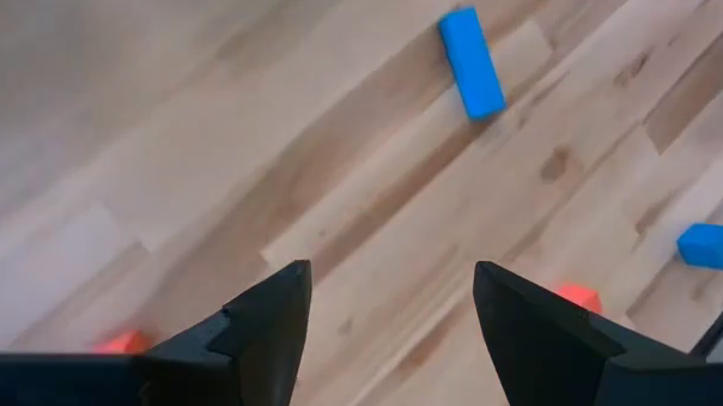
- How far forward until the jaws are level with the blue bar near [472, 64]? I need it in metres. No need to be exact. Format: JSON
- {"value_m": 0.20}
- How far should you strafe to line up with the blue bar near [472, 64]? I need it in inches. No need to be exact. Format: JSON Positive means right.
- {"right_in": 3}
